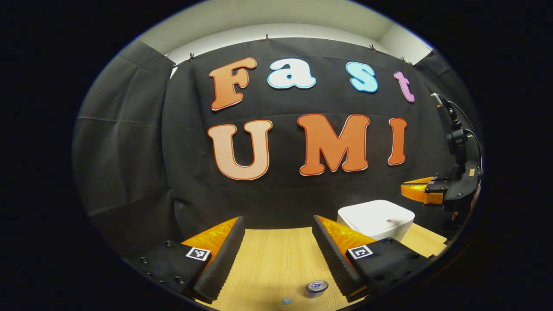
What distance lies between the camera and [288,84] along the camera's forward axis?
1.806 feet

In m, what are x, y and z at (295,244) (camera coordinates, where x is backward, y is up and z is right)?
(-0.514, -0.447, 0.092)

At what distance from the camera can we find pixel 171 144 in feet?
1.914

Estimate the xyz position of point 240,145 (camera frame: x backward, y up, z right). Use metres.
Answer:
(-0.611, 0.068, -0.157)

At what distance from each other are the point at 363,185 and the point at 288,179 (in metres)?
0.376

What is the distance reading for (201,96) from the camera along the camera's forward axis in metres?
0.602

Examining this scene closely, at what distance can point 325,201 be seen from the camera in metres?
0.607

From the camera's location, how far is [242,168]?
2.034 ft

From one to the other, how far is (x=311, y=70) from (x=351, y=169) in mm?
572

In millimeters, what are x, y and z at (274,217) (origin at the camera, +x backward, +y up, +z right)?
(-645, -337, -5)

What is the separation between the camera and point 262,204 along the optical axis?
644 millimetres

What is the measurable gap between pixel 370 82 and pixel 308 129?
1.473 feet

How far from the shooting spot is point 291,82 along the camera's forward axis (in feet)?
1.798

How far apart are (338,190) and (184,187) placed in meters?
0.782

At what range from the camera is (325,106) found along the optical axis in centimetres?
54.6

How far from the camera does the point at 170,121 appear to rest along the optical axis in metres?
0.573

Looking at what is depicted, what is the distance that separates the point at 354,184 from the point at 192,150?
2.718 feet

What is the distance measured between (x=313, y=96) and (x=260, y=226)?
78.3cm
